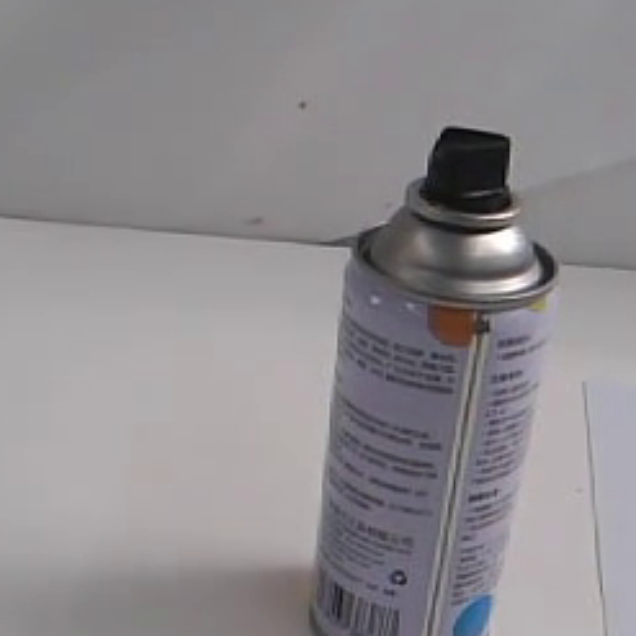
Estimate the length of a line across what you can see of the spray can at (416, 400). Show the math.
Real span ≈ 5.6 cm
Endpoints: (334, 386), (532, 420)
Span in the image = √((532 - 334)² + (420 - 386)²) = 201 px
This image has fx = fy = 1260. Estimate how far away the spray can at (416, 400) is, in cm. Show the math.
Distance = focal length × real span / span in the image = 1260 × 5.6 / 201 = 35.1 cm
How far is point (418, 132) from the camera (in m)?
0.653
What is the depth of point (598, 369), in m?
0.591
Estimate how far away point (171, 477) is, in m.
0.485
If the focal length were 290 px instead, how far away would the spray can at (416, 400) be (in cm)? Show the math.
Distance = focal length × real span / span in the image = 290 × 5.6 / 201 = 8.1 cm
